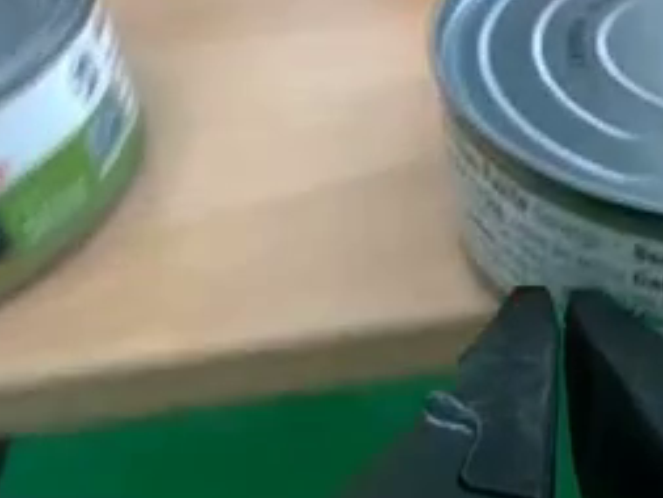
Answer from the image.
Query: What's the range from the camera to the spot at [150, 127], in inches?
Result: 7 in
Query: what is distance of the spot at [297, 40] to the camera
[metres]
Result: 0.19 m
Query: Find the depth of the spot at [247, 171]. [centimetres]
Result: 16 cm
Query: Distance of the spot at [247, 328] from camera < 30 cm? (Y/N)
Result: Y
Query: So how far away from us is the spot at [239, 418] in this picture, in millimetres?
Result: 305 mm
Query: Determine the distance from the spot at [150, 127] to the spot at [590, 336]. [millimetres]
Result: 113 mm
